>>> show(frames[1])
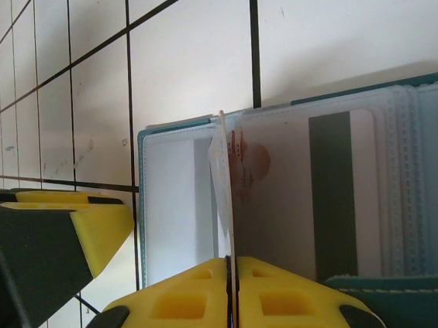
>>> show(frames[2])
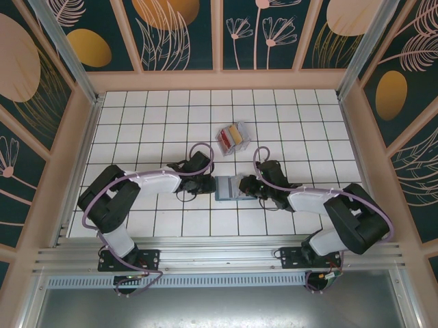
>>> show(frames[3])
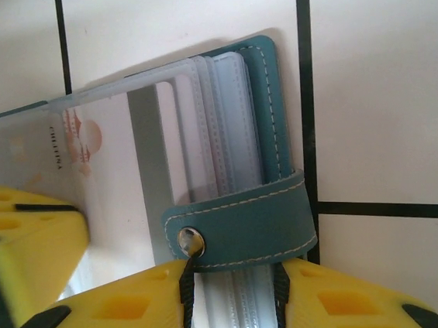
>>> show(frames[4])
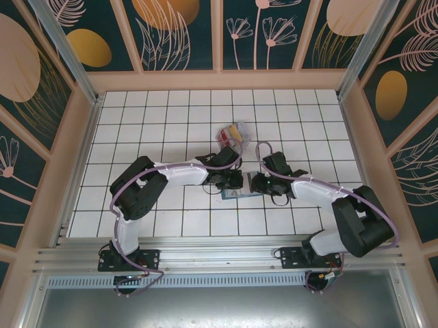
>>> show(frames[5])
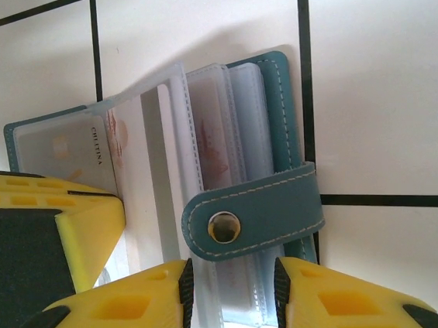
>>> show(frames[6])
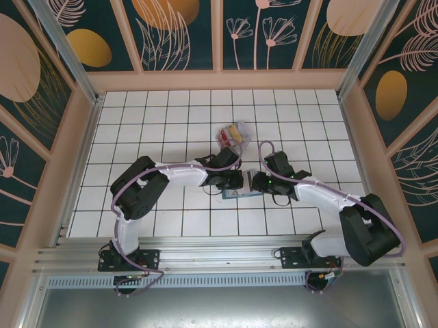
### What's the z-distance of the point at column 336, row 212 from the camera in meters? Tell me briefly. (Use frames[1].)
I'd estimate 0.090 meters.

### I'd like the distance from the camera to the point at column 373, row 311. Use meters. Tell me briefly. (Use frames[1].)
The depth is 0.071 meters.

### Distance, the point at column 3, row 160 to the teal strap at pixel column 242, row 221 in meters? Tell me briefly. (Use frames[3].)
Just about 0.121 meters.

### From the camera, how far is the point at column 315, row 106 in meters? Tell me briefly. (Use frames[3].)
That's 0.092 meters.

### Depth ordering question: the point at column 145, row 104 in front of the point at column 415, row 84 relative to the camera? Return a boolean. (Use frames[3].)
False

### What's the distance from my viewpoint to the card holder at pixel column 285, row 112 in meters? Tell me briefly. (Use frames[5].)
Looks like 0.111 meters.

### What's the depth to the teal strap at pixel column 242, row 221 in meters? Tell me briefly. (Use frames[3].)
Roughly 0.082 meters from the viewpoint.

